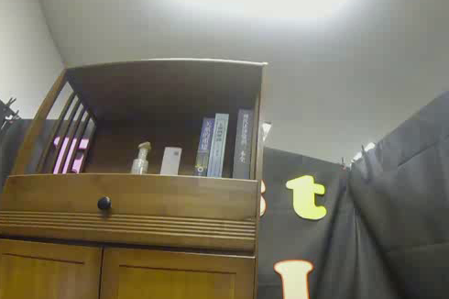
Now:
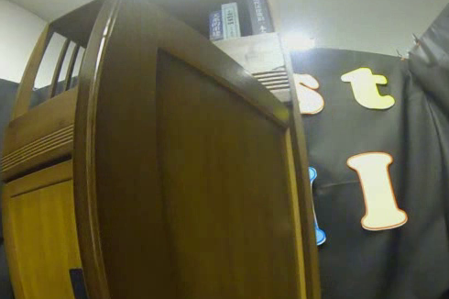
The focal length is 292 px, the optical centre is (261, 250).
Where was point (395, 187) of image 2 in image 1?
[310, 292]
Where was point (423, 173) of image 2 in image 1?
[336, 282]
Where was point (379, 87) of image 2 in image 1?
[316, 197]
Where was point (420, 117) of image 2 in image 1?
[345, 230]
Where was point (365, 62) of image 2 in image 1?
[310, 169]
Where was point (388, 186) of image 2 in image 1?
[305, 291]
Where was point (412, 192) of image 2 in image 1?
[324, 297]
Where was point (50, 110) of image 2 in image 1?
[59, 186]
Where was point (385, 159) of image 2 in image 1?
[306, 266]
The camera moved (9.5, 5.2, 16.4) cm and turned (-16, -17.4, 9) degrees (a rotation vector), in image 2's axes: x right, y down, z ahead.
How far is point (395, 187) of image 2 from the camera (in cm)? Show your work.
In image 1: (310, 292)
Lens distortion: too large to triangulate
Depth ≈ 100.9 cm
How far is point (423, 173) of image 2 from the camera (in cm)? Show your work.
In image 1: (336, 282)
Lens distortion: too large to triangulate
Depth ≈ 97.7 cm
